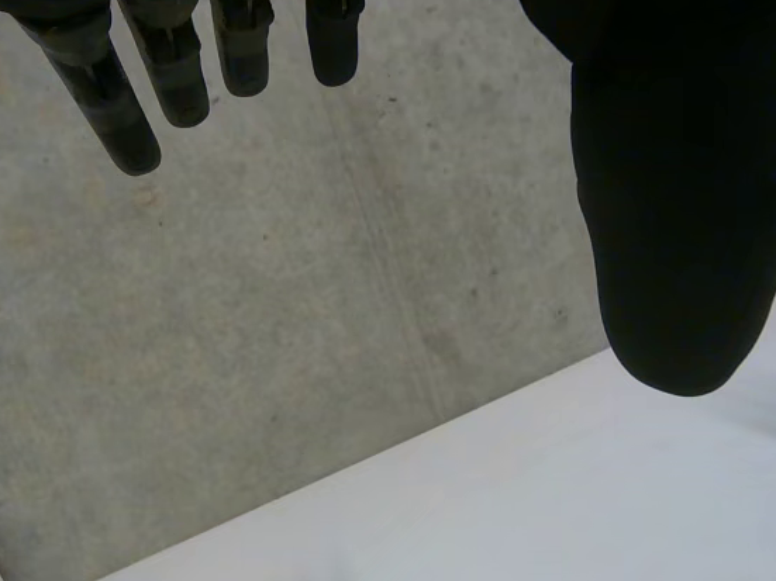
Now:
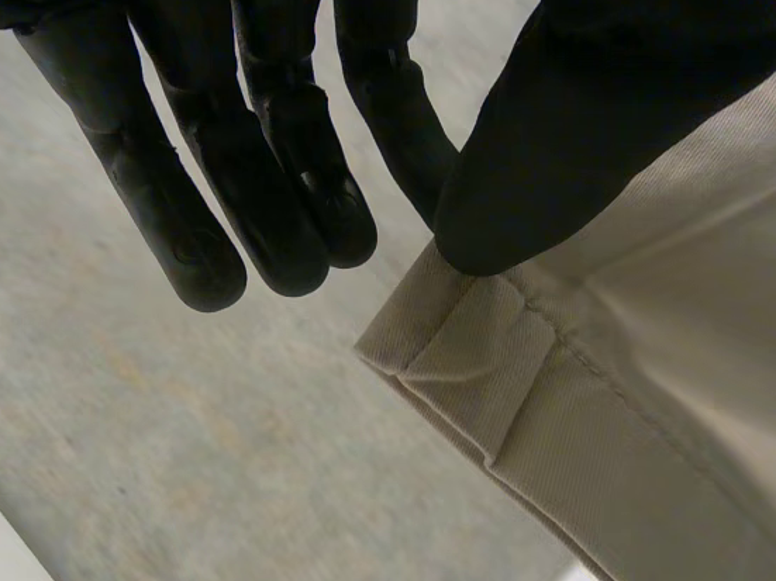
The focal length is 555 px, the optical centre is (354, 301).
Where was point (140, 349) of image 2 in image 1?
[20, 56]
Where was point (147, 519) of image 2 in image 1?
out of view
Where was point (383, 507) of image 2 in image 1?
[236, 325]
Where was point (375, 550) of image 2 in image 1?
[212, 363]
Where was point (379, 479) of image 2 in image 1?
[241, 296]
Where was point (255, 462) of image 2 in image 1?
[115, 230]
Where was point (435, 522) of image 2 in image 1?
[283, 358]
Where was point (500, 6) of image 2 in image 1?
out of view
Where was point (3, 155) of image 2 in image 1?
out of view
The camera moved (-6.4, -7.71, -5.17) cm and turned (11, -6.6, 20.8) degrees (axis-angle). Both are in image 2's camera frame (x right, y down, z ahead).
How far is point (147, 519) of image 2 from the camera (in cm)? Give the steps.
In image 1: out of view, so can't triangulate
Depth by eye: about 69.1 cm
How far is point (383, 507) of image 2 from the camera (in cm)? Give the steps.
In image 1: (236, 325)
Lens distortion: small
Corrected for the turn = (236, 325) rotated by (-11, 6.6, -20.8) degrees = (333, 461)
Disparity in x = 333 - 383 = -50 px
Pixels from centre = 333 - 354 = -21 px
Depth = (focal length * move right - pixels from centre * move ahead) / disparity = (555 * (-6.4) - (-21) * (-5.17)) / (-50) = (-3552 - 108.57) / (-50) = -3660.57 / (-50) = 73.2 cm
